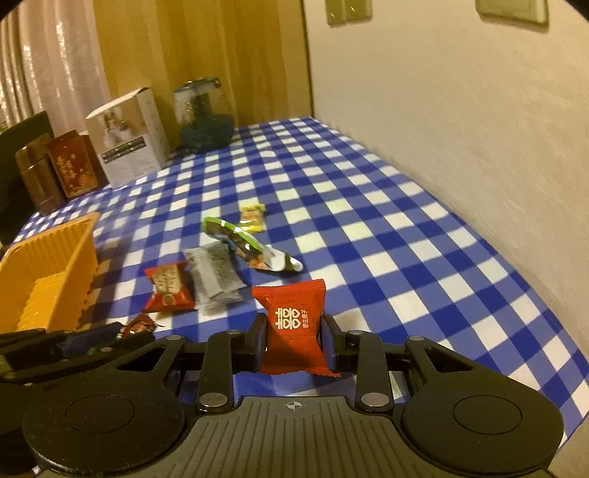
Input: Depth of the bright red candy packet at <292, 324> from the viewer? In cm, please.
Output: 13.5 centimetres.
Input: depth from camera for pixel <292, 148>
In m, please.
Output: 0.514 metres.
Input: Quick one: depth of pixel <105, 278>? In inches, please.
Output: 11.6 inches.
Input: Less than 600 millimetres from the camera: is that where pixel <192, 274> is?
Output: Yes.
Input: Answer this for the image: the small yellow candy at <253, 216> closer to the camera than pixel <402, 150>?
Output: Yes.
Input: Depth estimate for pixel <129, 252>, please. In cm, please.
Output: 32.8 centimetres.
